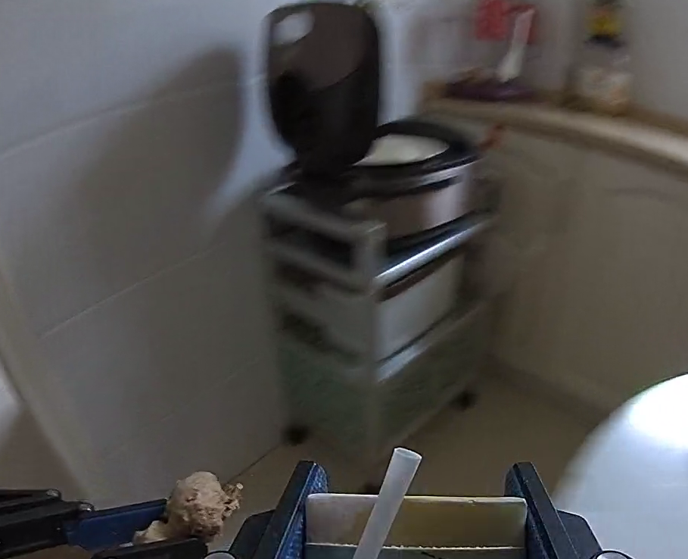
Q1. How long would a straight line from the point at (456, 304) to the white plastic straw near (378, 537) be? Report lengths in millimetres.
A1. 1017 millimeters.

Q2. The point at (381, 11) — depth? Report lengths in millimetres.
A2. 942 millimeters.

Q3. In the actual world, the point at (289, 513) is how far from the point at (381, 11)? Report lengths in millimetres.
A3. 1083 millimeters.

